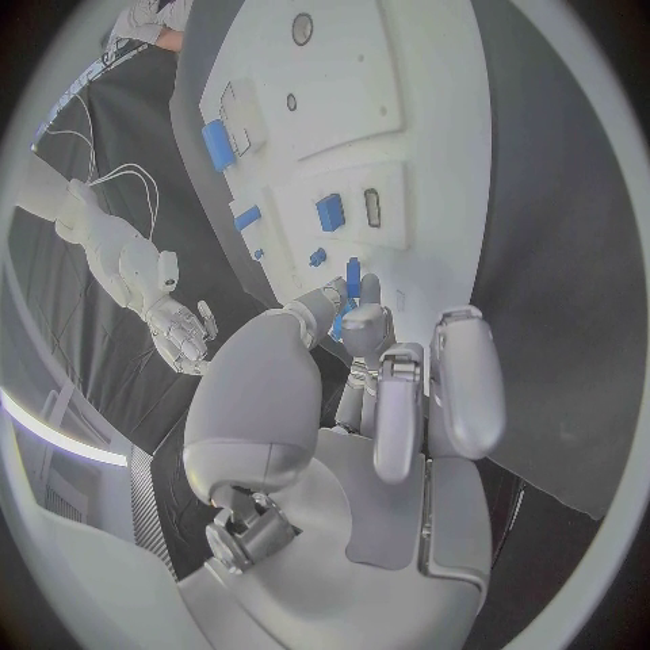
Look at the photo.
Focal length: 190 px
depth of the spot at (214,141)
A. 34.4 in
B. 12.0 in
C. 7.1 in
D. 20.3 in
C

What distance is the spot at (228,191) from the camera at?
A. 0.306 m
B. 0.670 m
A

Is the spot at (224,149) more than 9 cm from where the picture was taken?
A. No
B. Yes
B

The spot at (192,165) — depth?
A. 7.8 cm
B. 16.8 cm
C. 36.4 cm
C

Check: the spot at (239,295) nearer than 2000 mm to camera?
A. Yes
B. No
A

